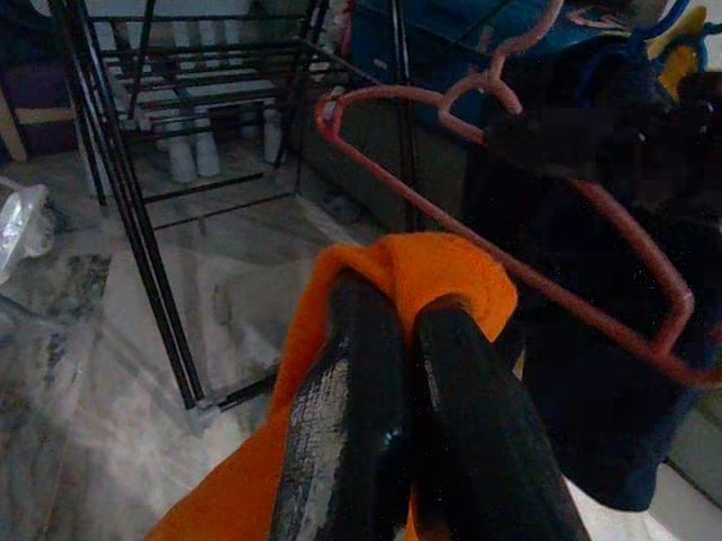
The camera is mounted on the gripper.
> checking depth order, the point at (300,348) or the cloth at (440,265) nearer the camera?
cloth at (440,265)
> Quick one: depth of the point at (58,419)? Report lengths in inches.
32.0
> Is it more than 1 inch from the camera to the point at (457,347)?
Yes.
> How far from the cloth at (440,265) is the point at (253,388)? Report lengths in inches.
33.6
> Please compute the straight-line distance between the point at (98,253) and the point at (58,419). Report lengths in inches.
18.0
